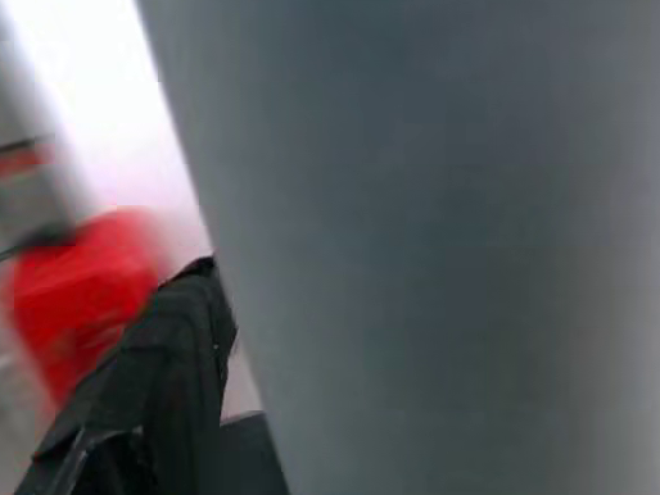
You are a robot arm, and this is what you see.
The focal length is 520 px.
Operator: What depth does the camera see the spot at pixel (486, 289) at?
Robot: 4.4 cm
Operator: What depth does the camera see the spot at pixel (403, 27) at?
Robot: 3.5 cm
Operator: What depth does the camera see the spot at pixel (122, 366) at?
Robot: 6.6 cm
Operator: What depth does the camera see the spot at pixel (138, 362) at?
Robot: 6.7 cm
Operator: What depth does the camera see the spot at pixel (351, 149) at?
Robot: 3.9 cm
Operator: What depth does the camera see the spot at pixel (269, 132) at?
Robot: 4.0 cm
